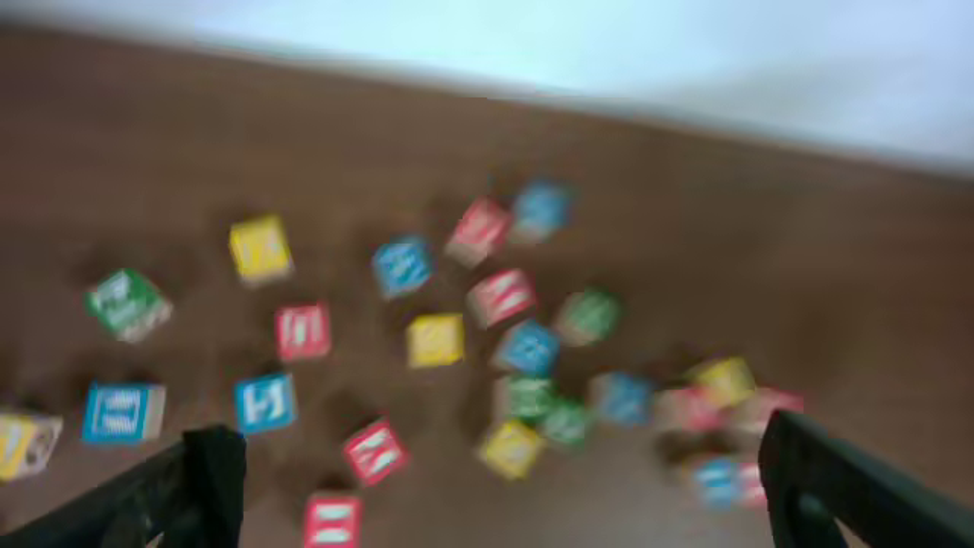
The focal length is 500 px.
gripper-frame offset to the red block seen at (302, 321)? 12.3 centimeters left, then 10.0 centimeters down, then 21.0 centimeters forward
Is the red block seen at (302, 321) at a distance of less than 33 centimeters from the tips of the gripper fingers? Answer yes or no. Yes
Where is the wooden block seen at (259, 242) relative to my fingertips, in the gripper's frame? 15.3 centimeters left, then 5.4 centimeters down, then 23.6 centimeters forward
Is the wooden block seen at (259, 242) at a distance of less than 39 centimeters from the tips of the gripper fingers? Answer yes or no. Yes
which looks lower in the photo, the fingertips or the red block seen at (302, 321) The fingertips
